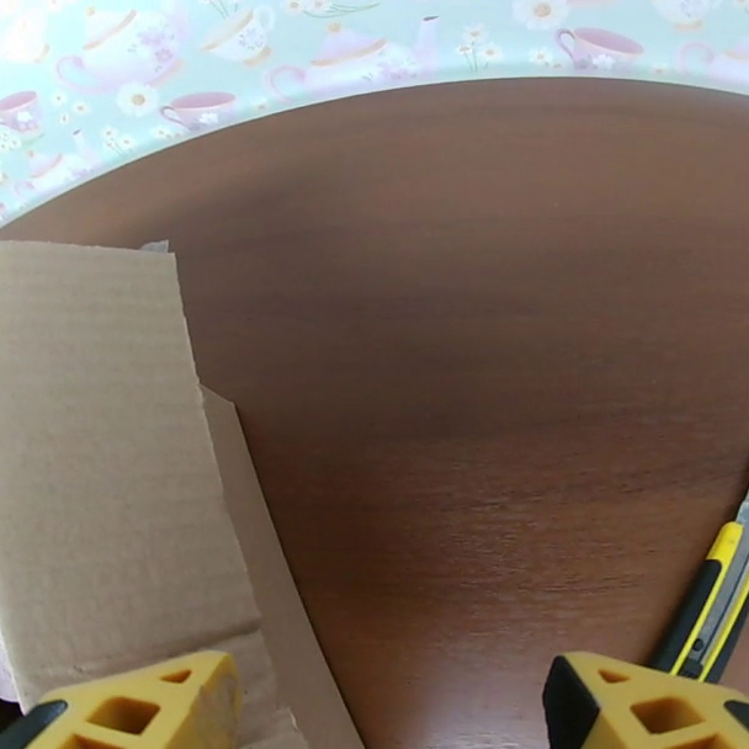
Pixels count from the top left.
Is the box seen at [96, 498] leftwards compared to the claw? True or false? true
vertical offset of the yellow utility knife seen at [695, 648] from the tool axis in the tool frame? It's 8.0 centimeters down.
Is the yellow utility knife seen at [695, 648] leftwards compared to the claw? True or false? false
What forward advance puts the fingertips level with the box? I'd say 2.4 centimeters.
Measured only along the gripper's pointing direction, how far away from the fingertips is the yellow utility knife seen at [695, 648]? Something like 5.0 centimeters.
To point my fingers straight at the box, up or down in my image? Up in the wrist-cam view.
